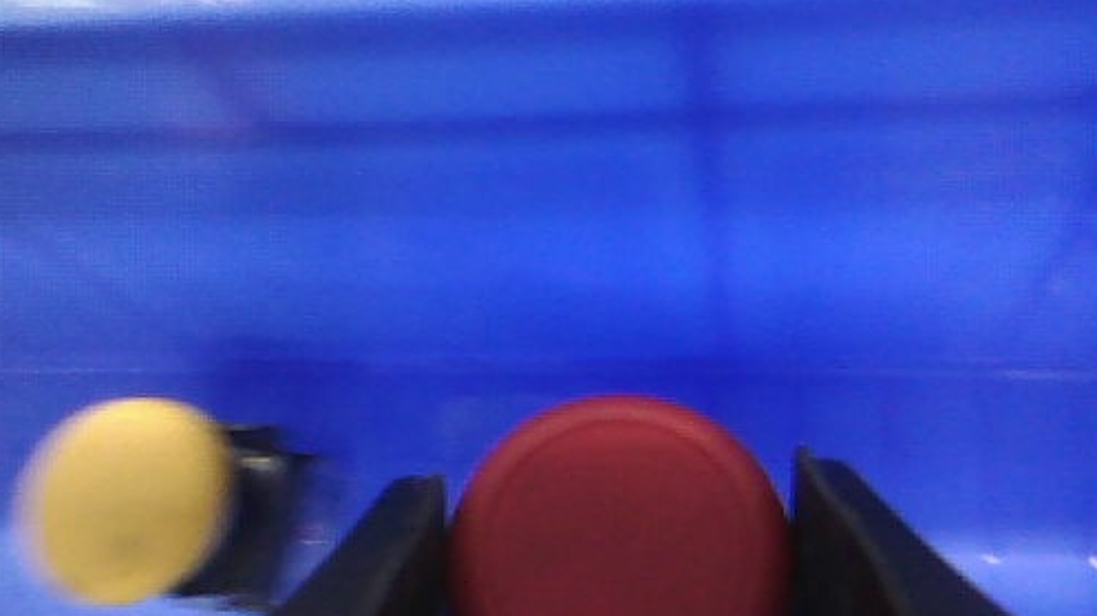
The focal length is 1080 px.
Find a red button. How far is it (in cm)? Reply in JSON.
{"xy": [621, 561], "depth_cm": 10.0}
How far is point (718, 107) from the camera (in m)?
0.157
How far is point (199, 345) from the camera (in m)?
0.271
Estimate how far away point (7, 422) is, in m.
0.297
